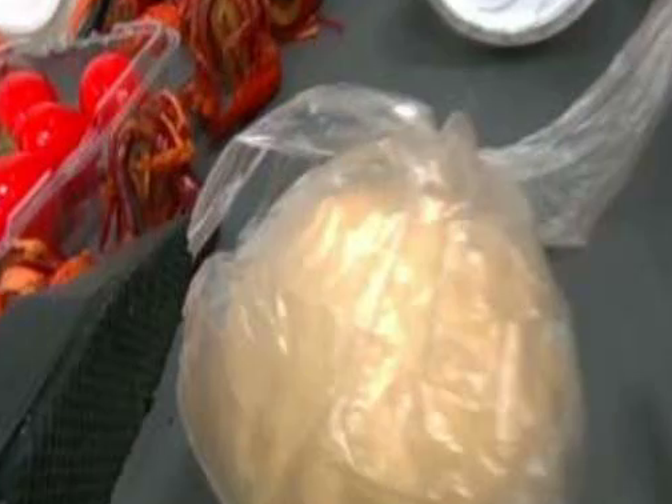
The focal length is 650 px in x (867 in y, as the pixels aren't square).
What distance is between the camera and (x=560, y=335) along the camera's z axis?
0.420ft

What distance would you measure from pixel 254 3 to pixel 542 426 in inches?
8.42

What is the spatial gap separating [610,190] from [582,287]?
0.031m

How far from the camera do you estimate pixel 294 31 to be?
0.313 metres

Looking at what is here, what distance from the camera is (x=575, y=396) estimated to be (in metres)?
0.129

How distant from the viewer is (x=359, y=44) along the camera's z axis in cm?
29.5

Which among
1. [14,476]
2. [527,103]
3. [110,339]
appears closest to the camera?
[14,476]

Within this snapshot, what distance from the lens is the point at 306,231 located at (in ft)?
0.420

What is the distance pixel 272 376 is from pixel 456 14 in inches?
6.39

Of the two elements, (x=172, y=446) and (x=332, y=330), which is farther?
(x=172, y=446)

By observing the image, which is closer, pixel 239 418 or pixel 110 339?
pixel 110 339

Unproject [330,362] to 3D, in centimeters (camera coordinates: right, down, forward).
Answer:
(-0.1, 1.5, 11.8)

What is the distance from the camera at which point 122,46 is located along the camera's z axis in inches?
11.36

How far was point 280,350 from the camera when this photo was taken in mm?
123

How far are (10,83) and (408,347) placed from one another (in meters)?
0.247

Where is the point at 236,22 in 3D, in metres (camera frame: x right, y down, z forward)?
(-0.043, -0.076, 0.285)

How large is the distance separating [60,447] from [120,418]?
0.016m

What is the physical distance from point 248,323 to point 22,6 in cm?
29.7

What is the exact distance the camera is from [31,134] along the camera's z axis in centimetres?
25.1

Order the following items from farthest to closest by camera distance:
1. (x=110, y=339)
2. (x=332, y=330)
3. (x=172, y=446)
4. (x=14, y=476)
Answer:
(x=172, y=446) > (x=332, y=330) > (x=110, y=339) > (x=14, y=476)

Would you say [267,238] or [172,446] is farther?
[172,446]

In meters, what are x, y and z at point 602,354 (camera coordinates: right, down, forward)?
(0.066, 0.019, 0.157)

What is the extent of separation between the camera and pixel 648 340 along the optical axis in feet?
0.507
